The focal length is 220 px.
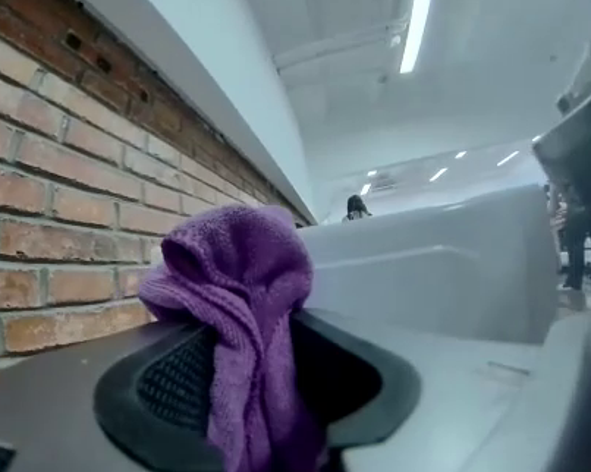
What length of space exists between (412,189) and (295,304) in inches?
221.06

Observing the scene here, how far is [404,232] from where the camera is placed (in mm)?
126

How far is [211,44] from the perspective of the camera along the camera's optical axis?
428mm

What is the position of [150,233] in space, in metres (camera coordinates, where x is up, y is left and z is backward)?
(-0.003, 0.283, -0.378)

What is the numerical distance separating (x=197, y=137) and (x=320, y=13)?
6.663ft

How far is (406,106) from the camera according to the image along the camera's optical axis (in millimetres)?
3029

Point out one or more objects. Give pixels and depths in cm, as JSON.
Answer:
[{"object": "microwave", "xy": [450, 266], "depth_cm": 12.0}, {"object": "cloth", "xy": [247, 339], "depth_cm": 9.4}]

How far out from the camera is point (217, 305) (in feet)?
0.293

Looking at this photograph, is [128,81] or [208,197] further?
[208,197]

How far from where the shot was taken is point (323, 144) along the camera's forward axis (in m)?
3.368

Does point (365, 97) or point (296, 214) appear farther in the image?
point (365, 97)

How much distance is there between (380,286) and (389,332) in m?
0.046

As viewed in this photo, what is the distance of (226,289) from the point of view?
95mm

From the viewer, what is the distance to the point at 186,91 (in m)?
0.447

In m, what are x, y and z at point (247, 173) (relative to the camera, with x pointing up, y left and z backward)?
(0.289, 0.220, -0.982)

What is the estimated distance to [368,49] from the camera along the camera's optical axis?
182.9cm

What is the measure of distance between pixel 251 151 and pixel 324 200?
288.1 centimetres

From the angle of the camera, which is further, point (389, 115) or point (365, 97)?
point (389, 115)
